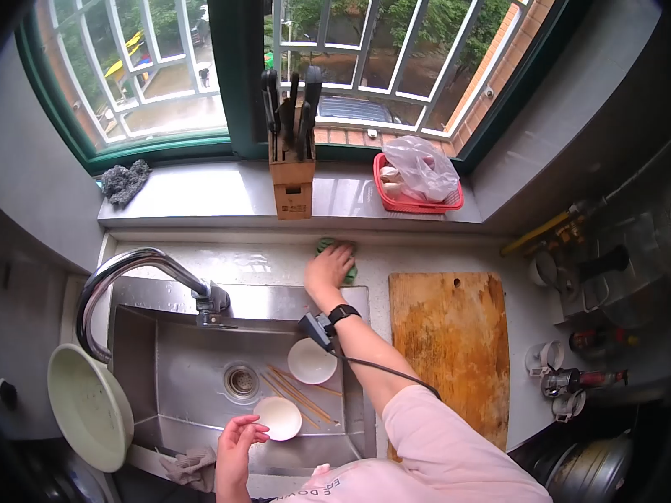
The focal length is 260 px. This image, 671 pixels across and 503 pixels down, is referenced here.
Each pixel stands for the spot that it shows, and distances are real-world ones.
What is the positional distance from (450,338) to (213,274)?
551 millimetres

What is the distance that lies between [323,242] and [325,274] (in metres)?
0.096

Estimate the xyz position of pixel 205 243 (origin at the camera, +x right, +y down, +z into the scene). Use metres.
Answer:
(-0.314, -0.018, 0.565)

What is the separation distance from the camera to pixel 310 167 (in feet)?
1.222

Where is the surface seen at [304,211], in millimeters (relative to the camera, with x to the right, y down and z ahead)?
(-60, -76, 488)

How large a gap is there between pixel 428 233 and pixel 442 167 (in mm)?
226

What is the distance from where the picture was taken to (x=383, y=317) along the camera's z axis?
55.9cm

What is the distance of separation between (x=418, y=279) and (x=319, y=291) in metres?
0.238

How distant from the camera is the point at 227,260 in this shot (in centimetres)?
57.1

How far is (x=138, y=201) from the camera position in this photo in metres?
0.480

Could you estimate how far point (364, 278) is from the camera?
1.919 ft

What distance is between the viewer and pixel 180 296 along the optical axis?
513 mm

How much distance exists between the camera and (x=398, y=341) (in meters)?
0.501

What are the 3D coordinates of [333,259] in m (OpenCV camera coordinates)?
(-0.004, 0.016, 0.534)

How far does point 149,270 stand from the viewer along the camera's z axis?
51.4 cm

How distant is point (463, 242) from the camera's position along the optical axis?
2.030 ft
